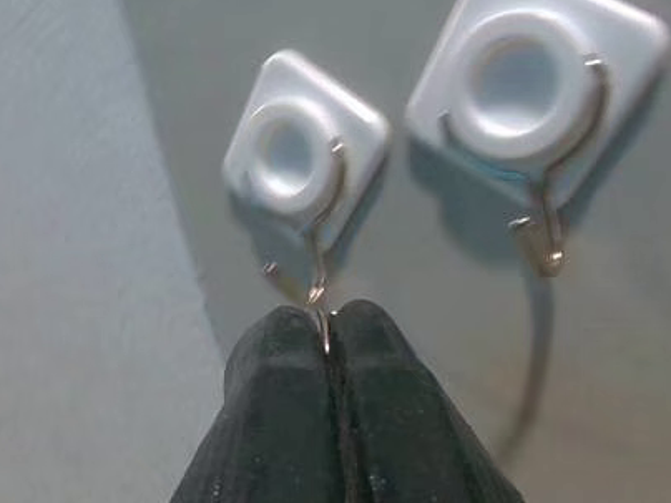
Between the spot at pixel x=367, y=402 and the spot at pixel x=306, y=185, the one that comes first in depth is the spot at pixel x=367, y=402.
The real-world distance between the spot at pixel x=366, y=249 and the spot at pixel x=254, y=37 is approximately 0.068 meters.
The spot at pixel x=366, y=249 appears at a camera distance of 0.180 meters.
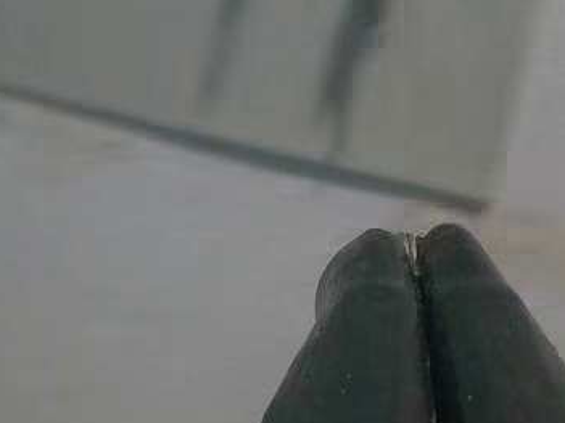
Between the spot at pixel x=540, y=367 and the spot at pixel x=406, y=61, the one that comes first in depth is the spot at pixel x=540, y=367.
The real-world distance between the spot at pixel x=406, y=61 and the spot at pixel x=176, y=251 is approximately 0.169 meters.
The spot at pixel x=176, y=251 appears at a camera distance of 0.374 meters.
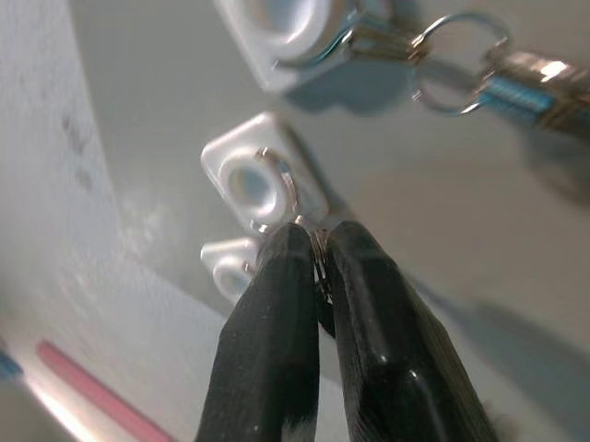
Between the spot at pixel x=213, y=225 and the spot at pixel x=89, y=293, the one that comes first in depth is the spot at pixel x=213, y=225.
The real-world distance between the spot at pixel x=365, y=279 and the spot at pixel x=213, y=225 is approximately 0.119 meters.
The spot at pixel x=57, y=64 appears at a camera distance of 0.188 meters.
